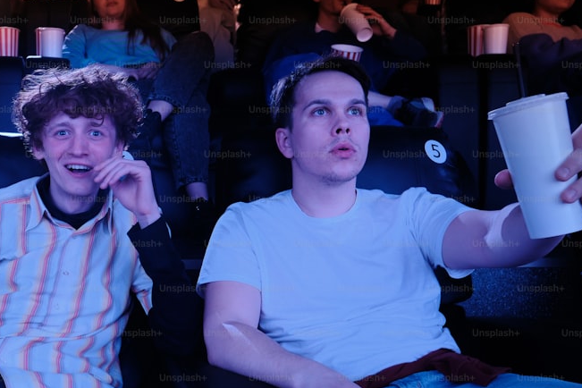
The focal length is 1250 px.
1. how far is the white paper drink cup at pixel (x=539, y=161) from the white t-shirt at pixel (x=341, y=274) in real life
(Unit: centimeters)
52 cm or so.
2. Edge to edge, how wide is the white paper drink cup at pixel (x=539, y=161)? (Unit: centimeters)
About 9 cm.
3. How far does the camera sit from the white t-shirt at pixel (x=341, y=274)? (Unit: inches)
I'd say 87 in.
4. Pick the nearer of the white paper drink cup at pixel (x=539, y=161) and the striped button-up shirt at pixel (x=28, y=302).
The white paper drink cup is closer to the camera.
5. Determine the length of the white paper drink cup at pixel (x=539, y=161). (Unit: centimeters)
About 20 cm.
